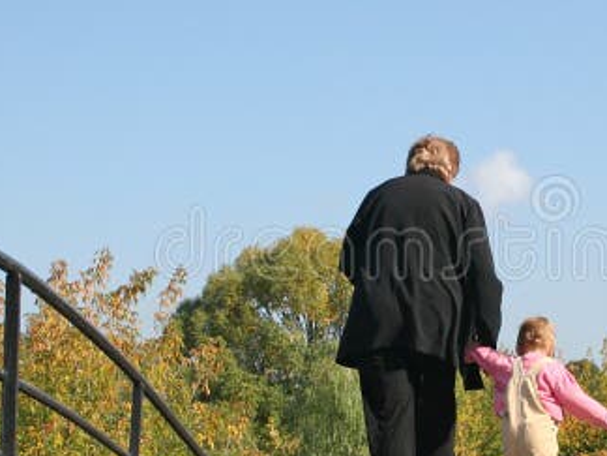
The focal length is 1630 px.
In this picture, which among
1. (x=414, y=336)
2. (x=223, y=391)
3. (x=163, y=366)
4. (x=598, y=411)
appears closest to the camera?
(x=414, y=336)

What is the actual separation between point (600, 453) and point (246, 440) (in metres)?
25.7

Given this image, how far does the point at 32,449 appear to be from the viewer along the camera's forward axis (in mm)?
29914

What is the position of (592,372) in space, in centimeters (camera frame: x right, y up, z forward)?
(1342, -671, 7477)

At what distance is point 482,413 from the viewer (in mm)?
62491

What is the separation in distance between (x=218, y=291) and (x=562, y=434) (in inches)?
653

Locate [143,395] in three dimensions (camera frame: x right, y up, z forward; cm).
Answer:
(-87, -91, 900)

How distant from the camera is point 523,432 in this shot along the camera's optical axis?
29.7 ft

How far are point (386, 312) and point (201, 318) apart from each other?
64537 millimetres

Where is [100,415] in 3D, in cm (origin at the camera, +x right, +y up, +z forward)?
(-393, -364, 3205)

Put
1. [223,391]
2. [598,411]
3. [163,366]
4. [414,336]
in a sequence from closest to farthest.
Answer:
[414,336] < [598,411] < [163,366] < [223,391]

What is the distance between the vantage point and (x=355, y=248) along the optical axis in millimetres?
8014

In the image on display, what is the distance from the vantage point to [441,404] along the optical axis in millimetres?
8135

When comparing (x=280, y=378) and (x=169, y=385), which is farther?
(x=280, y=378)

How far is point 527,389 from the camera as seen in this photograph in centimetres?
901

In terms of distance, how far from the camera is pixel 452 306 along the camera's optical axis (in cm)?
789

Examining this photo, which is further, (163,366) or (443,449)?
(163,366)

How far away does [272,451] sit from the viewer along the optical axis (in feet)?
177

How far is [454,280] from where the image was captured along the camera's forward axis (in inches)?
310

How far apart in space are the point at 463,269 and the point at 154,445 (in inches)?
990

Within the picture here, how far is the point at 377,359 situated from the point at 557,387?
160 centimetres

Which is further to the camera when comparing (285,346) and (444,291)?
(285,346)

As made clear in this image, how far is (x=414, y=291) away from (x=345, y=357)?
0.47m
